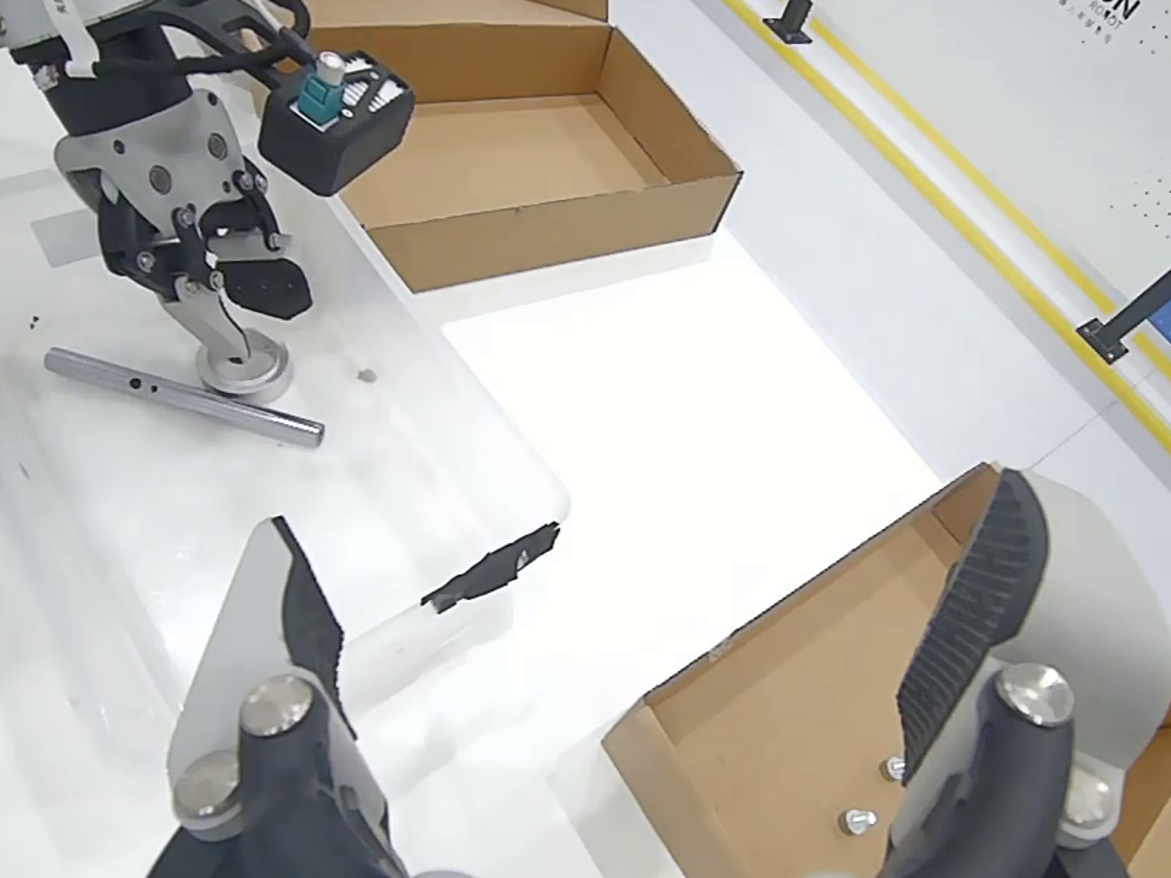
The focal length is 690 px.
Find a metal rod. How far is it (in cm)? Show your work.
Location: (77, 366)
Opposite edges: (45, 357), (322, 439)
Apparent size = sqrt((322 - 45)^2 + (439 - 357)^2) = 289 px
Real size: about 15.1 cm
Depth = focal length * real size / apparent size = 690 * 15.1 / 289 = 36.1 cm
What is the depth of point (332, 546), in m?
0.368
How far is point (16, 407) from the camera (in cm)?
34.9
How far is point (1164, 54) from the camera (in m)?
1.522
